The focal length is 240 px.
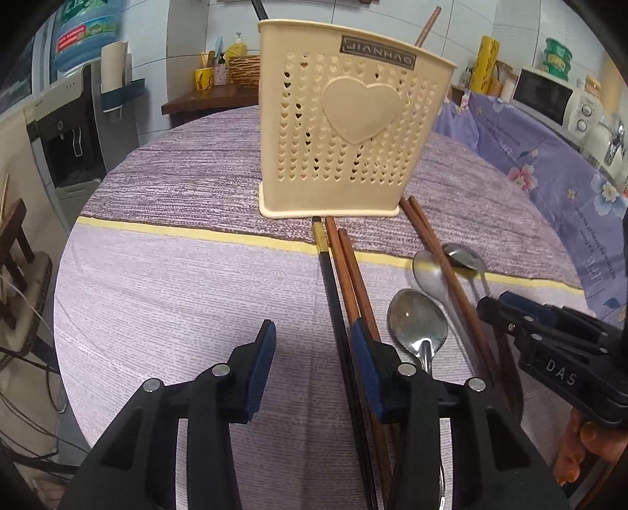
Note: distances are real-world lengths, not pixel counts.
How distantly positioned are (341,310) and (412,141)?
13.9 cm

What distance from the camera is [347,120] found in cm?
14.0

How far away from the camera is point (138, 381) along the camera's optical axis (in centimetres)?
9.6

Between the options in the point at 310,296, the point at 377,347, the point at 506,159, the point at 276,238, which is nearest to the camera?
the point at 377,347

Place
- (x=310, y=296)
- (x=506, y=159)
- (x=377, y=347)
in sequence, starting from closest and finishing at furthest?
(x=377, y=347) → (x=310, y=296) → (x=506, y=159)

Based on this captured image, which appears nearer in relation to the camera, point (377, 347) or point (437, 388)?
point (437, 388)

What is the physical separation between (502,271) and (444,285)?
0.10m

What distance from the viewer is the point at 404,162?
0.18 meters

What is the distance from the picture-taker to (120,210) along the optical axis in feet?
0.61

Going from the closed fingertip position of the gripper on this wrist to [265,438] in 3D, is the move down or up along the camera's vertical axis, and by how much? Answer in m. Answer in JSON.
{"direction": "down", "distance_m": 0.049}

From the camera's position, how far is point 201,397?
5.9 cm

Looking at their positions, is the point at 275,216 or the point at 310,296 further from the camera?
the point at 275,216

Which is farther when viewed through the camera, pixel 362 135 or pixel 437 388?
pixel 362 135

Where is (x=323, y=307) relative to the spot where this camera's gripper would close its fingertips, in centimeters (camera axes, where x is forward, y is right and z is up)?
(1.6, 0.6, 0.8)

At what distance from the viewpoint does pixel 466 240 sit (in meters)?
0.21

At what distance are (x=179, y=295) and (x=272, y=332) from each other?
7.3cm

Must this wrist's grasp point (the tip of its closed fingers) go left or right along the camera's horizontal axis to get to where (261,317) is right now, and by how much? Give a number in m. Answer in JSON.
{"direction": "left", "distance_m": 0.031}

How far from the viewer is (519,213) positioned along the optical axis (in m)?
0.29

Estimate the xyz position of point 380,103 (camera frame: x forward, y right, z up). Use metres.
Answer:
(0.132, 0.045, 0.108)

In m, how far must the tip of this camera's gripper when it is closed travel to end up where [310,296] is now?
0.03

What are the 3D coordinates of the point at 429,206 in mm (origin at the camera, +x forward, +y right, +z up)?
(246, 130, 64)

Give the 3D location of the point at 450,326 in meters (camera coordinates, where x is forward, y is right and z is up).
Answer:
(0.144, 0.094, -0.044)

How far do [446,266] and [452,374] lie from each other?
0.283ft

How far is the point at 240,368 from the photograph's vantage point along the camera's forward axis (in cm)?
7.7

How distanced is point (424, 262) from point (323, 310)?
0.09 m

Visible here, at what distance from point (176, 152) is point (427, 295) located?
348 millimetres

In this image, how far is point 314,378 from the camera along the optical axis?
0.12m
